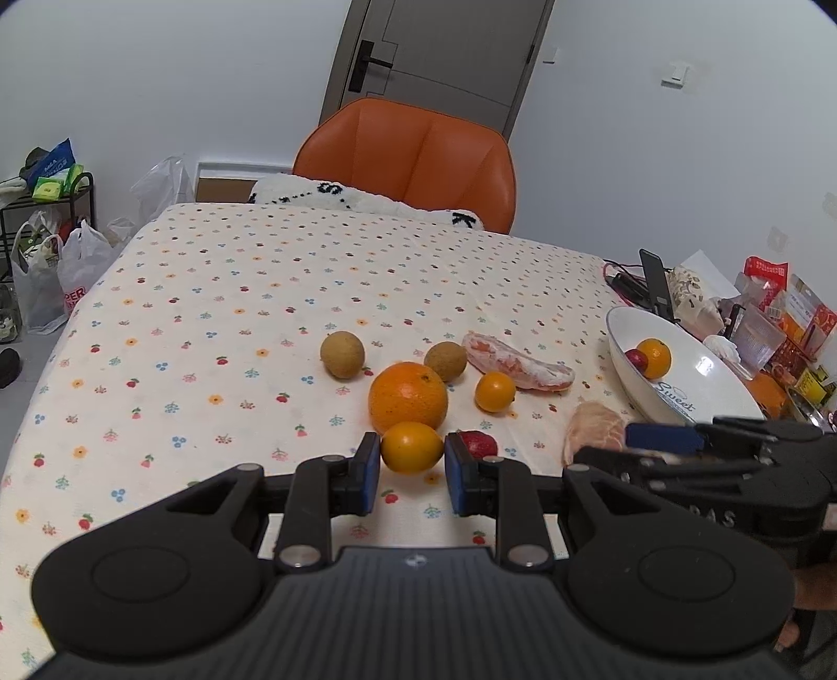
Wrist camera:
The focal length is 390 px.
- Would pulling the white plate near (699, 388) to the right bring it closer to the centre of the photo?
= no
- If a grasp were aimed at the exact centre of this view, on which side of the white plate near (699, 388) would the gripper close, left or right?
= left
